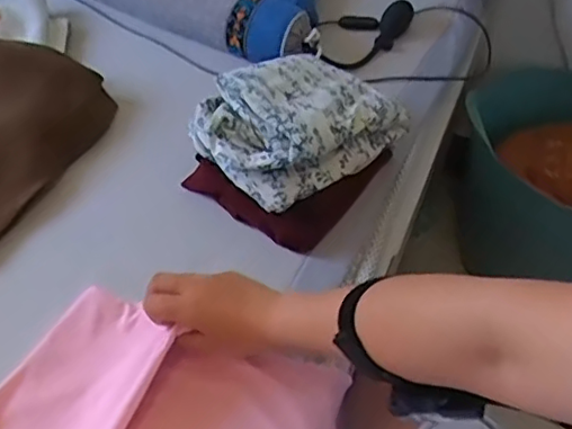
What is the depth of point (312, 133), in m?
0.668
